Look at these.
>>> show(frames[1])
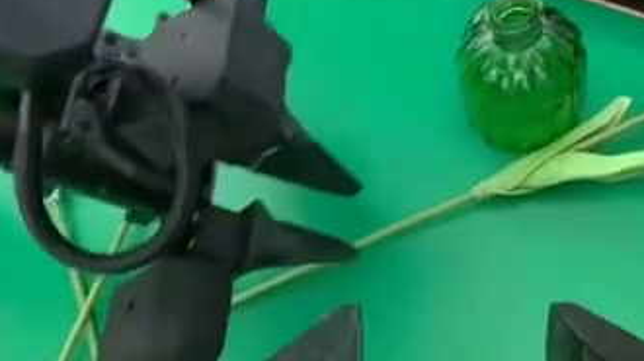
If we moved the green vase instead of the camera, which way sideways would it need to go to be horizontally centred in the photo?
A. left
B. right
A. left
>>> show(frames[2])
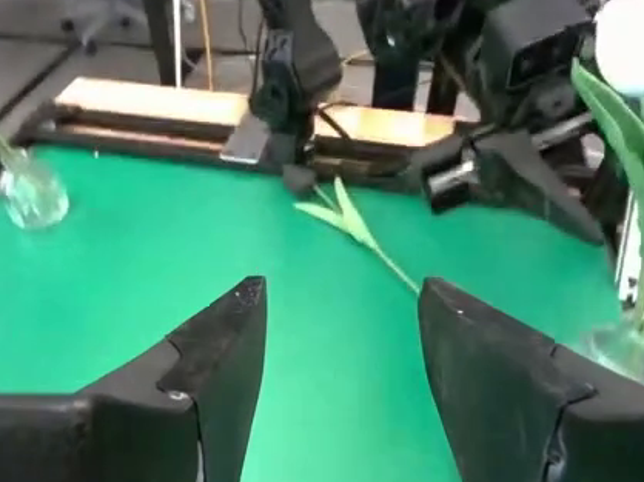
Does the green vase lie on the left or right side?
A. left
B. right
B. right
